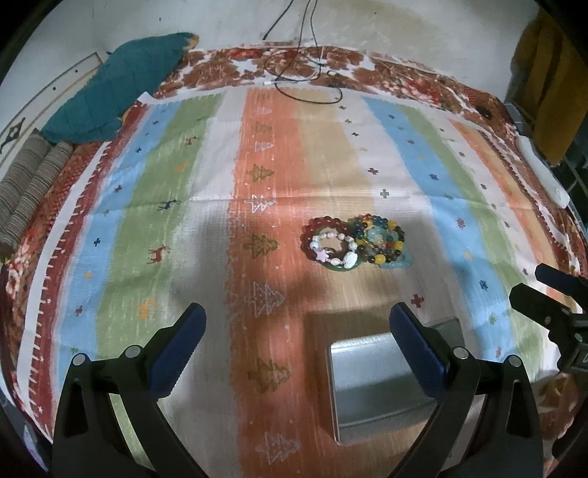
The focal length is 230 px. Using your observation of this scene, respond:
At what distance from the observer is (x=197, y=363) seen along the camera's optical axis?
19.0 centimetres

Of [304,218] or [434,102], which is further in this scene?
[434,102]

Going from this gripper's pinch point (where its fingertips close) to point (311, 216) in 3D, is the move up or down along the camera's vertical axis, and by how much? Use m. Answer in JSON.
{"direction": "up", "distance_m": 0.071}

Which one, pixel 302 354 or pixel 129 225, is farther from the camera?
pixel 129 225

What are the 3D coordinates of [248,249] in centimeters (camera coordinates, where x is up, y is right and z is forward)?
(-0.8, -5.9, 26.6)

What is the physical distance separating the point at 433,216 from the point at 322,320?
250 mm

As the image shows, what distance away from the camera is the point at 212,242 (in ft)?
0.874

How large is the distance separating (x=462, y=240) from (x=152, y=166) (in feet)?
1.828

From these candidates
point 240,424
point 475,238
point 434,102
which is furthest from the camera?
point 434,102

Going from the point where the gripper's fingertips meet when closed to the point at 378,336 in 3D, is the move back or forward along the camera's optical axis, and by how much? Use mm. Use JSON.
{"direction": "forward", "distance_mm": 47}

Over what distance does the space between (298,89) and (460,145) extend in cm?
48.8

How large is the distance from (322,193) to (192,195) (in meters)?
0.192

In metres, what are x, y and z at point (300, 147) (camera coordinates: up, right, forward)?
(0.167, 0.005, 0.375)

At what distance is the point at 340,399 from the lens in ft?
0.615

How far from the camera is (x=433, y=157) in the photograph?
1.368 feet

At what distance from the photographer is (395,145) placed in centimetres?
41.6

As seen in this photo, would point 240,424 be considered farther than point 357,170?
No

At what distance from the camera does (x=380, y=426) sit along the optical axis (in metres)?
0.168

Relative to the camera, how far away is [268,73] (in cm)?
54.7

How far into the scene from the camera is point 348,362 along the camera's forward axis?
20.8cm

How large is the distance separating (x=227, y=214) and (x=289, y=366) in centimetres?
20.2

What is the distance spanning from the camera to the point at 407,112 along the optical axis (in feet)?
1.727

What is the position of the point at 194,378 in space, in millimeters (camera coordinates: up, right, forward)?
(-137, -104, 182)

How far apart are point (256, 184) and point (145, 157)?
0.820 feet

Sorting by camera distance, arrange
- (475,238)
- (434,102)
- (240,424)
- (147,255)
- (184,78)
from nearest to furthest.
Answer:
(240,424) → (147,255) → (475,238) → (184,78) → (434,102)

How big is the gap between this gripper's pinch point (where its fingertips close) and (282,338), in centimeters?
10.7

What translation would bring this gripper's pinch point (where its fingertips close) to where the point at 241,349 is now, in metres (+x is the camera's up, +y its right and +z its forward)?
(-0.072, -0.056, 0.074)
